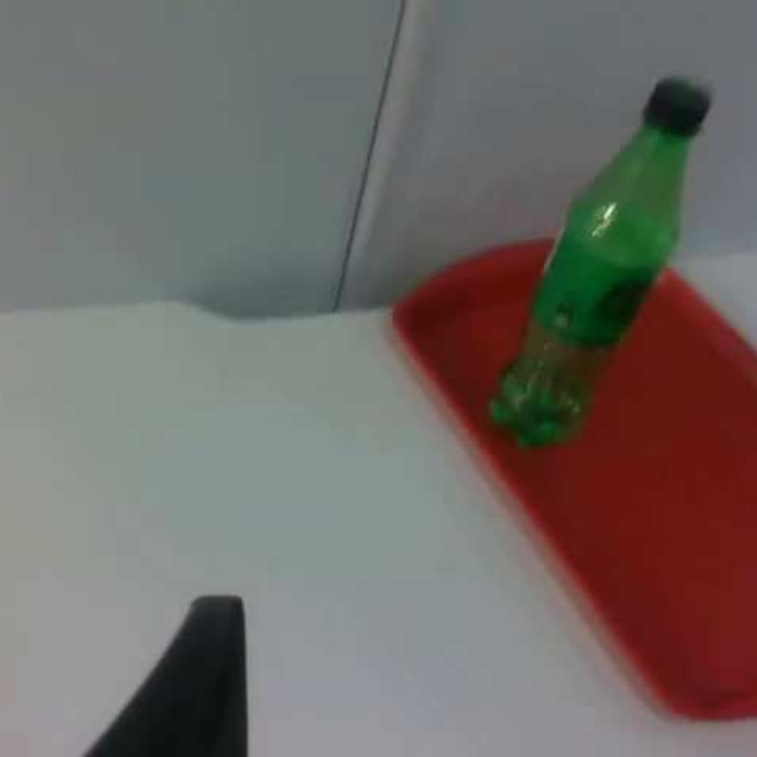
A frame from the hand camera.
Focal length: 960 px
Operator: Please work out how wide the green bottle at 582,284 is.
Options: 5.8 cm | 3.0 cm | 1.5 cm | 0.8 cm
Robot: 5.8 cm
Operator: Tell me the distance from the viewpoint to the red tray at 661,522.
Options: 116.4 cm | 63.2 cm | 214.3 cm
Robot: 63.2 cm
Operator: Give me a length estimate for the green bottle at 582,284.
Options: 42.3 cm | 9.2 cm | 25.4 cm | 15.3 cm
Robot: 25.4 cm
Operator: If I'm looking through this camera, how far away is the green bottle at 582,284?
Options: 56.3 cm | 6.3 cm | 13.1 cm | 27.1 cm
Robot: 56.3 cm
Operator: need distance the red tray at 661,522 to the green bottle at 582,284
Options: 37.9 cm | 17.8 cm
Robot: 17.8 cm
